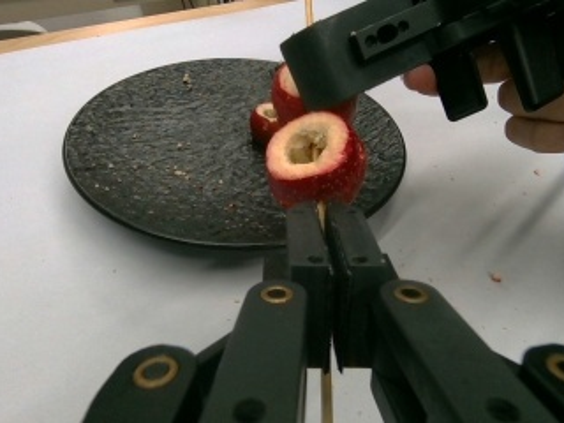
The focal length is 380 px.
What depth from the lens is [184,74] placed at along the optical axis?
0.30 metres

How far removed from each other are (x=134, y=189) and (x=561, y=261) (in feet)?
0.77

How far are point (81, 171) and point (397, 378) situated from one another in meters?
0.19

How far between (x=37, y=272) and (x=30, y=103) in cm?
17.5

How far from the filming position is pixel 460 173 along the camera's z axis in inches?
10.38

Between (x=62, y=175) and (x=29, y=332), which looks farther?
(x=62, y=175)

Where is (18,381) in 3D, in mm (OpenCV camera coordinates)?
(-100, 65, 143)

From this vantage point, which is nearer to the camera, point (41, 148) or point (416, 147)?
point (41, 148)

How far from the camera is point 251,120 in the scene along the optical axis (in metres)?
0.25

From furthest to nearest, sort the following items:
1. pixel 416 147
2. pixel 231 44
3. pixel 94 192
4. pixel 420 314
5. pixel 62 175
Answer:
1. pixel 231 44
2. pixel 416 147
3. pixel 62 175
4. pixel 94 192
5. pixel 420 314

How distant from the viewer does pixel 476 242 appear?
21.6 centimetres

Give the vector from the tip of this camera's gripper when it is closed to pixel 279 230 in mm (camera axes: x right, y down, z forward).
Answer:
(-12, 2, 72)

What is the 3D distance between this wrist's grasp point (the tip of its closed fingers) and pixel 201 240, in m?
0.07

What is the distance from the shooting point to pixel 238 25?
453 mm

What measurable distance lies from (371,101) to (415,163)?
0.06 m

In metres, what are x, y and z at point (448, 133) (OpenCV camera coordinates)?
(0.132, -0.062, 0.303)

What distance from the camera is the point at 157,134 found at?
0.25 m

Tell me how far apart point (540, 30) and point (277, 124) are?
14.6cm

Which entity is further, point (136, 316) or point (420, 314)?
point (136, 316)

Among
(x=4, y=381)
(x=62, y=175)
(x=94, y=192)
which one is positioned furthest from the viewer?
(x=62, y=175)

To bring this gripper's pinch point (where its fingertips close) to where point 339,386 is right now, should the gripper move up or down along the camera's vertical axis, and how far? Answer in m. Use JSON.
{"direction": "down", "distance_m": 0.062}

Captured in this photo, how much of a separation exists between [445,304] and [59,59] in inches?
15.71

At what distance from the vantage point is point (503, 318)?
7.08 inches

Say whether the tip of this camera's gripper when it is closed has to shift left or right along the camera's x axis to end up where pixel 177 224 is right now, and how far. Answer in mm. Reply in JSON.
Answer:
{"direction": "left", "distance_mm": 60}

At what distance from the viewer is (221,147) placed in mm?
250

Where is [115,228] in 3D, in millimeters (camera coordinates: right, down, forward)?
(-89, 9, 203)

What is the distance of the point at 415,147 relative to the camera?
0.28 meters
